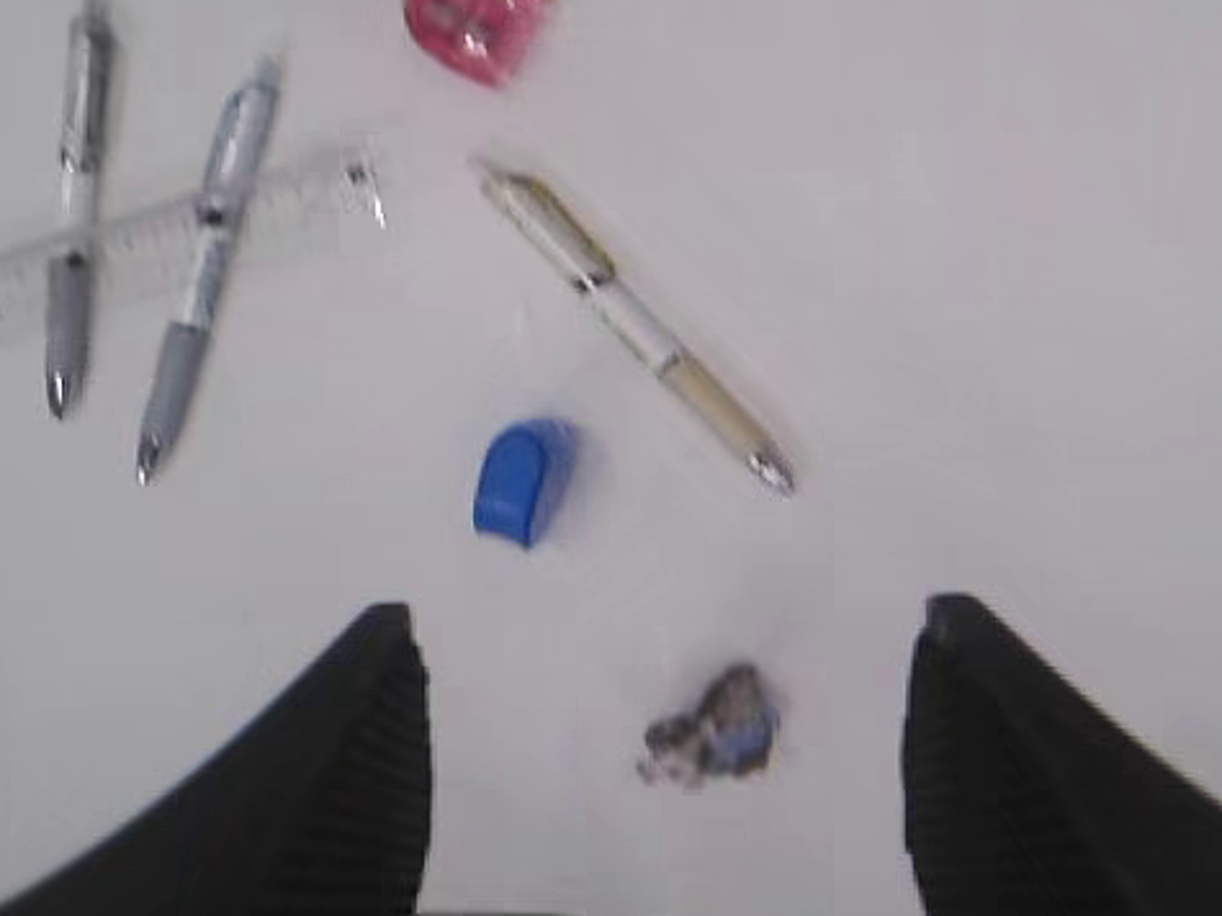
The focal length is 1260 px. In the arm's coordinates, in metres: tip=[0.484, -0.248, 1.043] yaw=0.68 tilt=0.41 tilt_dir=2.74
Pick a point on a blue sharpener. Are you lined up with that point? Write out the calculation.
Blue sharpener: pixel (528, 459)
Where the gripper would land: (821, 396)
Offset right in the picture ≈ -0.081 m
Offset up in the picture ≈ -0.016 m
Picture right, in the arm's axes = (cos(yaw), sin(yaw)) = (cos(0.68), sin(0.68)) = (0.778, 0.629)
Picture up, in the arm's axes = (-sin(yaw), cos(yaw)) = (-0.629, 0.778)
Move = offset right × picture right + offset up × picture up = -0.081 × (0.778, 0.629) + (-0.016) × (-0.629, 0.778) = (-0.053, -0.063) m
Goal = tip + move = (0.484, -0.248) + (-0.053, -0.063) = (0.431, -0.311) m
Distance to move = √((-0.053)² + (-0.063)²) = 0.082 m
Lined up (within 0.02 m)? 0.082 ≥ 0.02, so no
